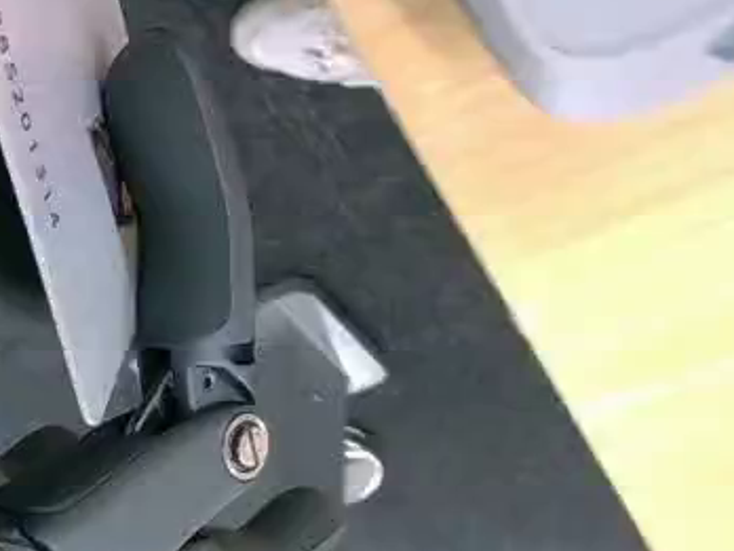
<question>Looking at this photo, would you say the spot at (336, 286) is nearer to the camera than the spot at (517, 62)?</question>
<answer>no</answer>
<question>Does the spot at (414, 482) lie farther from the camera than the spot at (313, 336)?</question>
<answer>yes</answer>
<question>What depth does the camera see the spot at (595, 277) at in cm? Round it.</question>
<answer>~23 cm</answer>
<question>Tell me how far it is between the spot at (446, 123) and the spot at (517, 62). I need it in cm. Round it.</question>
<answer>~4 cm</answer>
<question>Give me the range from the camera to the spot at (446, 123). I need it in cm. Round it.</question>
<answer>~19 cm</answer>
<question>Compute the depth of the spot at (661, 161) in camera coordinates. I need it in cm. Round it.</question>
<answer>~21 cm</answer>
